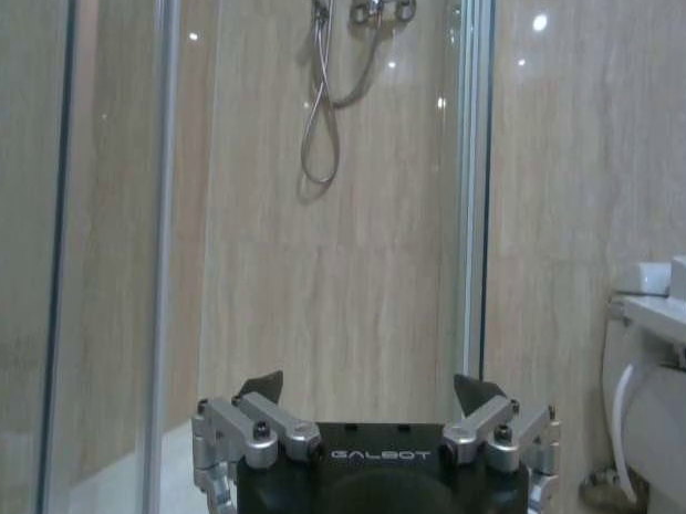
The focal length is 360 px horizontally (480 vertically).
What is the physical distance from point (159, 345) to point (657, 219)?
1.233m

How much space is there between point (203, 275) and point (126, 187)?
14.57 inches

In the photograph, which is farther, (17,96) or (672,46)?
(672,46)

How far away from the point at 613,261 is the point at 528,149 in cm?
33.3

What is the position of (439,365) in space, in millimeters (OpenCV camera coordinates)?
(268, 224, 982)

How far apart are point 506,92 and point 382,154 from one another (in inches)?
15.48

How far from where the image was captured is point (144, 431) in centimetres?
39.5

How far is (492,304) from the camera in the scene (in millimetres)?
1047

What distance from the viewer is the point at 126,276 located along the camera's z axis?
2.929 feet

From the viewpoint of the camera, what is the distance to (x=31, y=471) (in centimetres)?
37.0

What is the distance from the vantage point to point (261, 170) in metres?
1.195

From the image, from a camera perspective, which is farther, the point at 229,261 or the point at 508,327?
the point at 229,261

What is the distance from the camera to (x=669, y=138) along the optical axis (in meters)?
0.984

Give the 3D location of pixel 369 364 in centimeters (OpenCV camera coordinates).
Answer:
(8.1, 24.6, 109.5)

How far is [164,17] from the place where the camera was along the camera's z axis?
0.408m

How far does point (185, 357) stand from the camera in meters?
1.112

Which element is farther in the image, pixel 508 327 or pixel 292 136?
pixel 292 136

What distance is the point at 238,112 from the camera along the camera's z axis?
4.005ft

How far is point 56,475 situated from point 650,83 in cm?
142.8

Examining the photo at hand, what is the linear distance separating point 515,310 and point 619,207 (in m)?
0.360

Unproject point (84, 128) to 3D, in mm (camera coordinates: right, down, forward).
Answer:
(-278, -103, 395)
